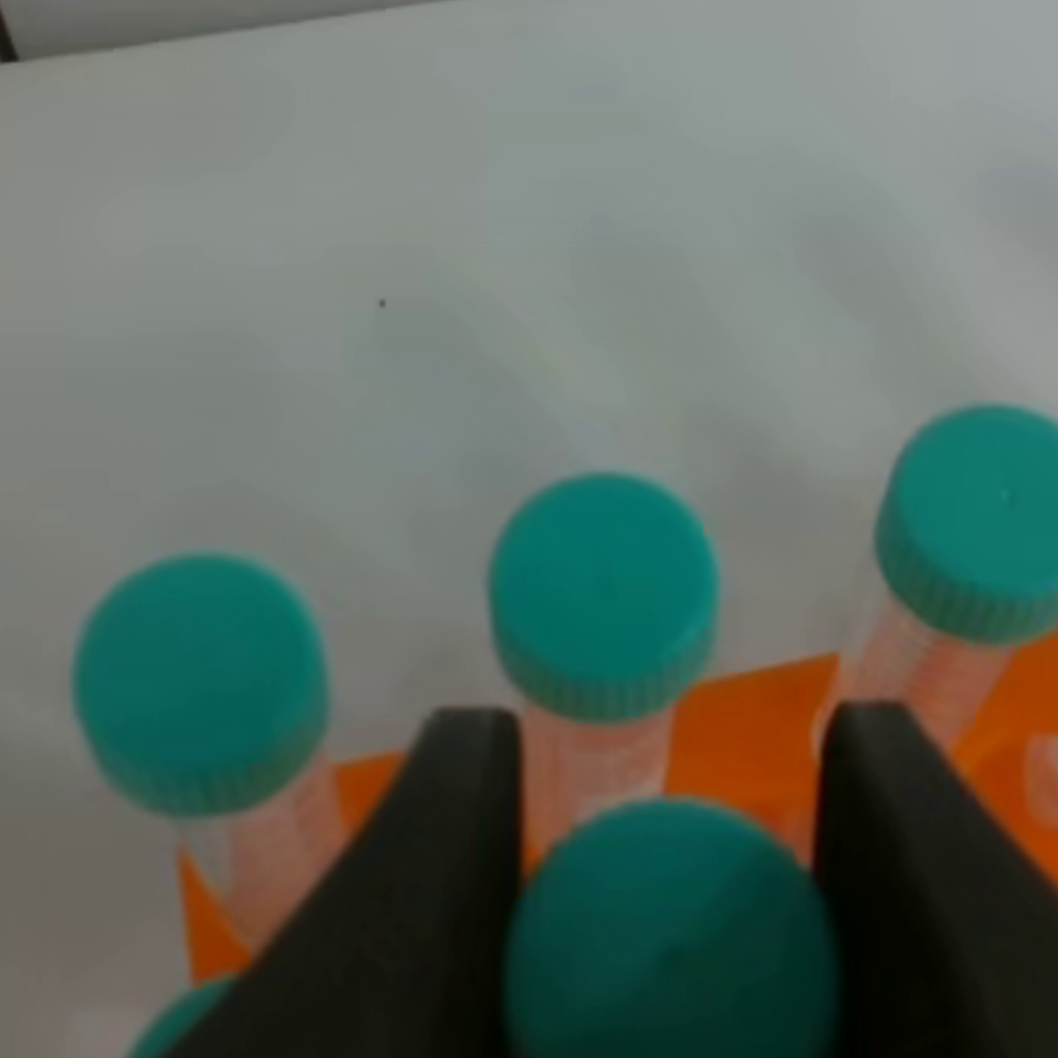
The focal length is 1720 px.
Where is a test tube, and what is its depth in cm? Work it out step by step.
Location: (673, 957)
Opposite edges: (509, 938), (832, 938)
Apparent size = 832 − 509 = 323 px
Real size ≈ 1.9 cm
Depth = focal length × real size / apparent size = 1720 × 1.9 / 323 = 10.1 cm
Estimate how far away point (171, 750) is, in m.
0.139
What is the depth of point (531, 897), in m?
0.103
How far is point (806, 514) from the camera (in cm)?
28.7
